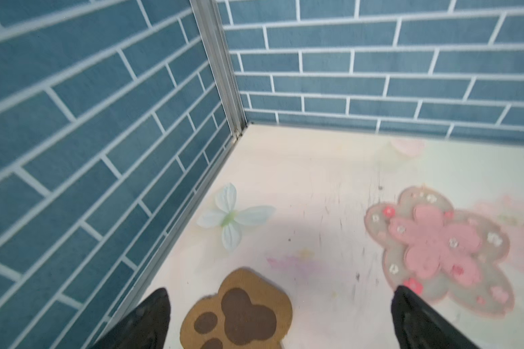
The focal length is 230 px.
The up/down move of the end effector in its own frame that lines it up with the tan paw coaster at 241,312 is 0.165 m down.
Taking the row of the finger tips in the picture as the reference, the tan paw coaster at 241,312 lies below it.
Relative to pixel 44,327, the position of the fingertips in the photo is higher.
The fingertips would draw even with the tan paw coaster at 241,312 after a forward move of 0.089 m.
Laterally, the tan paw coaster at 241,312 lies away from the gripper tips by 0.044 m to the left.
